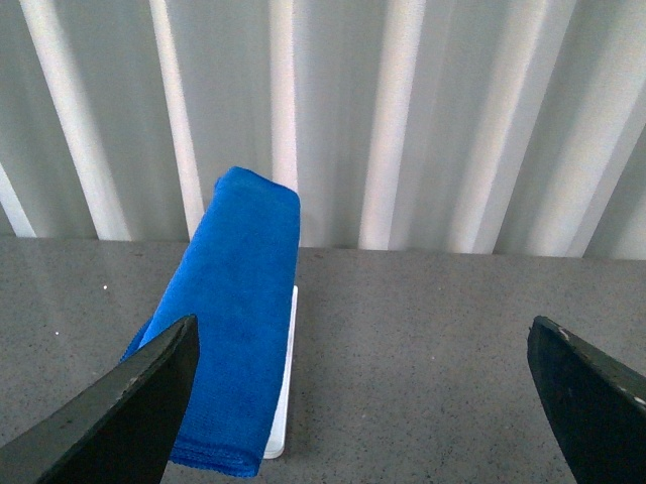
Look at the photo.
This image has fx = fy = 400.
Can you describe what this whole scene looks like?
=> A blue cloth is draped over a white object, most of which is hidden, on a dark grey speckled surface. Behind it is a pale grey backdrop with lighter vertical bands, like a curtain or ribbed panel. Two dark gripper fingers reach in from the lower left and lower right.
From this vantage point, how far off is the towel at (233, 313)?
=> about 311mm
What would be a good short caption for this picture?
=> A robot gripper faces a blue cloth draped over a mostly hidden object.
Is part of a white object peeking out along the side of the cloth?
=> Yes, a white edge shows along the cloth's right side.
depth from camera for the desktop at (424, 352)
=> about 487mm
